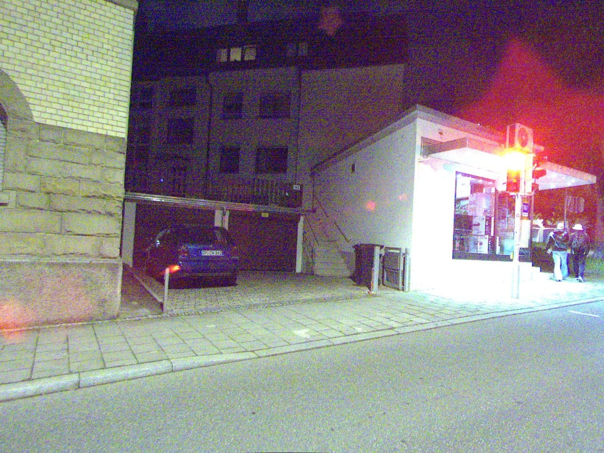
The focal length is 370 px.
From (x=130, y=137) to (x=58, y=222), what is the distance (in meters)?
17.5

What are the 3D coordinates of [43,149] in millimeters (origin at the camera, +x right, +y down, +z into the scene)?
(-3565, -1023, 5006)

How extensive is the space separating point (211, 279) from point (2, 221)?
5156mm

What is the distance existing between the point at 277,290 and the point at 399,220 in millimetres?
3659

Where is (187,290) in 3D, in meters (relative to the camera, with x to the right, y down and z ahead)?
(-2.41, 1.30, 7.73)

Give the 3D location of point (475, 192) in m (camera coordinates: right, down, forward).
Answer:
(5.09, -0.97, 11.12)

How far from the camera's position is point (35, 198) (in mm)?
4967

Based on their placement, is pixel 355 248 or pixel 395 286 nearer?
pixel 395 286

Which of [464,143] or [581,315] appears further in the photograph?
[464,143]

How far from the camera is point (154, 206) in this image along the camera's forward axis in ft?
39.2

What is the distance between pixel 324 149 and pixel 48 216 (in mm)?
13617

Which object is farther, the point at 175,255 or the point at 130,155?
the point at 130,155

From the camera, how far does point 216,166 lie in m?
19.2

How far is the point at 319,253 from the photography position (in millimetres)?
12997

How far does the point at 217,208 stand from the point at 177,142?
26.8 ft

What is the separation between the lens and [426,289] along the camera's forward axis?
872 cm

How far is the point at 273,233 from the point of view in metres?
13.5

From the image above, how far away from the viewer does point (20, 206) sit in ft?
16.2

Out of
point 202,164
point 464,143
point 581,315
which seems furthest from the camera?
point 202,164

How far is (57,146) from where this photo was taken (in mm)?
5080

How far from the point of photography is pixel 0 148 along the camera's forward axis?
489cm

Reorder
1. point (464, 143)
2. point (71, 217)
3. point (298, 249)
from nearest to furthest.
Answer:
point (71, 217) < point (464, 143) < point (298, 249)

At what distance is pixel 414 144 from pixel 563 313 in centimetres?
456
